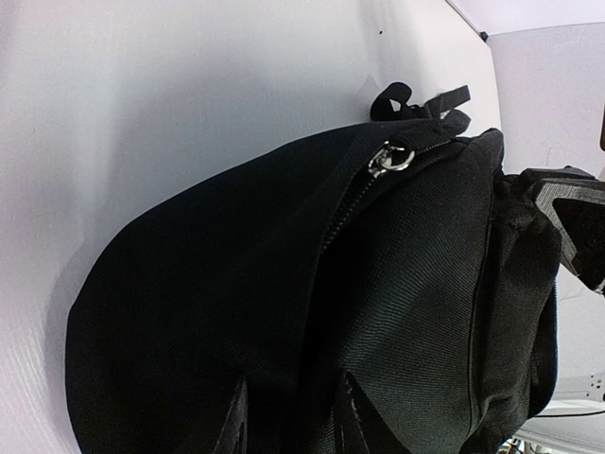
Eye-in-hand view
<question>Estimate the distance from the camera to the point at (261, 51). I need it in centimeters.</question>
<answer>It's 19.2 cm away.</answer>
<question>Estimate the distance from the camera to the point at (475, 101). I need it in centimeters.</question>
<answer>It's 47.7 cm away.</answer>
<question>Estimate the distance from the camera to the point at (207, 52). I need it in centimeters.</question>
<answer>It's 16.7 cm away.</answer>
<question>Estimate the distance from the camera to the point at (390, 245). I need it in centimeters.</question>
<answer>It's 9.8 cm away.</answer>
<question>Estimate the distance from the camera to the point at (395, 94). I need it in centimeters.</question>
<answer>It's 24.6 cm away.</answer>
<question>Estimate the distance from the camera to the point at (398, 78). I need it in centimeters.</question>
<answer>It's 30.1 cm away.</answer>
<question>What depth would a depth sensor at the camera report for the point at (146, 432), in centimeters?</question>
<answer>Its depth is about 10.1 cm.</answer>
